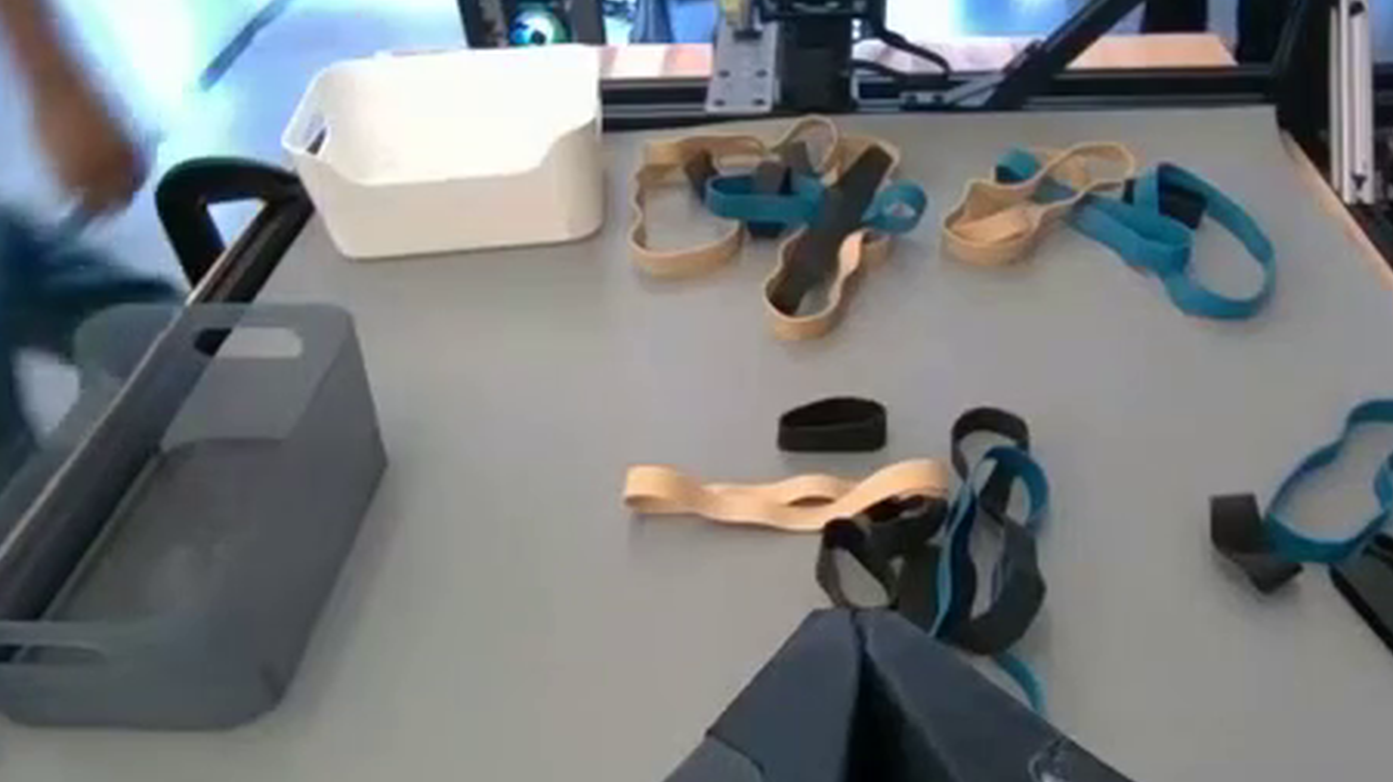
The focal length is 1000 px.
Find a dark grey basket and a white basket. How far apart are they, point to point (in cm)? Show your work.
Dark grey basket: at (165, 647), depth ≈ 36.4 cm
White basket: at (437, 140), depth ≈ 73.9 cm
Offset across the image ≈ 31.6 cm
Depth offset = 73.9 - 36.4 = 37.5 cm
Total distance = √(offset across the image² + depth offset²) = √(31.6² + 37.5²) = 49.0 cm
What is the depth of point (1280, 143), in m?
0.719
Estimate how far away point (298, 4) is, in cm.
332.6
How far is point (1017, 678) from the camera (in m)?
0.405
